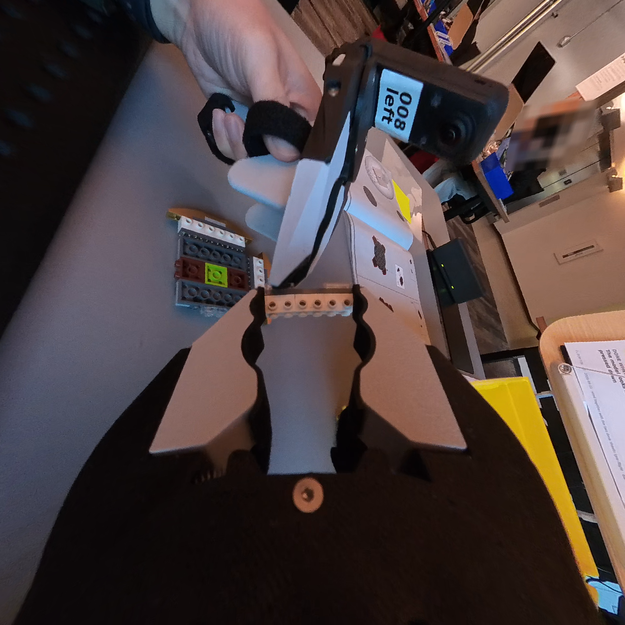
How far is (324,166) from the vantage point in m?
0.130

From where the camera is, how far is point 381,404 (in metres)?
0.072

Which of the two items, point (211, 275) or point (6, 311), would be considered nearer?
point (6, 311)

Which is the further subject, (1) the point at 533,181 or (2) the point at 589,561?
(1) the point at 533,181

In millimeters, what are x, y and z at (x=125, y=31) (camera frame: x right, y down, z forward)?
(-134, -201, 187)

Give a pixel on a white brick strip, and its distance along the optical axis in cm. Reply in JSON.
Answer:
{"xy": [309, 303], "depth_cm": 13.9}

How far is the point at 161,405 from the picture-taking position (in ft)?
0.236

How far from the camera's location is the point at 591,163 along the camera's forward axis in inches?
194.79

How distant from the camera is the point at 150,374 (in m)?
0.151

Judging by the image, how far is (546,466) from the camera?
1.059 ft

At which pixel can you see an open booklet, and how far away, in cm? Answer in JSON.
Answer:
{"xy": [382, 257], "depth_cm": 38.5}

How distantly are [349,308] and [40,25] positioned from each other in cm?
23.5

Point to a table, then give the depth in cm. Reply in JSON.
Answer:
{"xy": [84, 304], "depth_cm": 14.0}

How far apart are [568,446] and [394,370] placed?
1638mm

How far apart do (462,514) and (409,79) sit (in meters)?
0.219

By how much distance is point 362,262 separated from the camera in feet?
1.146

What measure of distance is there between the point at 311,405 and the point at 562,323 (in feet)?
1.280

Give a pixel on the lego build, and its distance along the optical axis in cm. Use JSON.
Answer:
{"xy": [211, 267], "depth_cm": 18.7}

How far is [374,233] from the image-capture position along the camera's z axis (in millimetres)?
395

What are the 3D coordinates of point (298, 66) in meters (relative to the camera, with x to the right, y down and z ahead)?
(-0.009, -0.159, 0.170)

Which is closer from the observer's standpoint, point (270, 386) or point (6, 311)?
point (6, 311)
